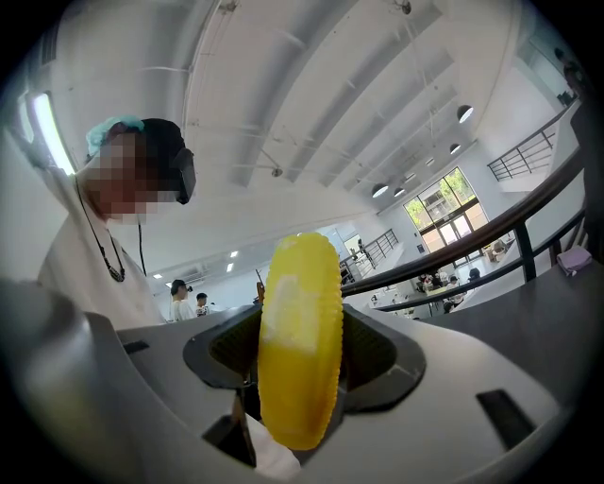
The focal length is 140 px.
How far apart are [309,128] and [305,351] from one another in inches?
115.93

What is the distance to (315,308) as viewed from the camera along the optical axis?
0.071 meters

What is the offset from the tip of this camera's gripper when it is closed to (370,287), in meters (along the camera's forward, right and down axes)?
(0.633, 0.388, 0.219)

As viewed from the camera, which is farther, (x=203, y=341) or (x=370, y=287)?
(x=370, y=287)

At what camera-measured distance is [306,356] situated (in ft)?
0.199

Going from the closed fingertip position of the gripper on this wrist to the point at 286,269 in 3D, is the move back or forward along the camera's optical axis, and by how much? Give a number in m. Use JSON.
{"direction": "back", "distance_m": 0.023}

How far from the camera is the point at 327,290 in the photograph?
0.076 metres

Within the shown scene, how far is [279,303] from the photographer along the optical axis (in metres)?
0.074

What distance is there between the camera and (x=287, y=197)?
316.1cm

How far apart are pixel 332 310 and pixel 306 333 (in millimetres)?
19

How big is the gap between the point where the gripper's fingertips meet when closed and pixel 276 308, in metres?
0.037

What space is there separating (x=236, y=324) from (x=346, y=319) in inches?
2.41

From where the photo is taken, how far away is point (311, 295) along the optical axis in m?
0.074

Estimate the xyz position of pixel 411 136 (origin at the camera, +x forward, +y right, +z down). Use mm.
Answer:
(2676, 2817, -2653)

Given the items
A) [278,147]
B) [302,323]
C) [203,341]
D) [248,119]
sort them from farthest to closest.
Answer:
[278,147]
[248,119]
[302,323]
[203,341]

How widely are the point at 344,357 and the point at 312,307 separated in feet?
0.140

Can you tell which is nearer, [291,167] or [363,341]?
[363,341]

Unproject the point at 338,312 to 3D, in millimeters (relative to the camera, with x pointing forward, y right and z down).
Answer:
(75, 20, 42)

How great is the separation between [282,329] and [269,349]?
15mm

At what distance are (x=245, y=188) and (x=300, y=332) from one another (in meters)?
3.032

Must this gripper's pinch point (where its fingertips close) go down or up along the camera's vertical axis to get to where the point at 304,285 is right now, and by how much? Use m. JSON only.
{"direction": "up", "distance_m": 0.028}

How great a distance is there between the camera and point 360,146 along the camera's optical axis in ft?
9.262

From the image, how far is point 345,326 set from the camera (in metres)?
0.076

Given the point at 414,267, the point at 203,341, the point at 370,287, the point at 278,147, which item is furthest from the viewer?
the point at 278,147

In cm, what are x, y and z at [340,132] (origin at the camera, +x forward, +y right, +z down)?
(240.8, 74.5, -211.5)

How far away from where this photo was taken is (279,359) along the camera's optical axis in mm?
62
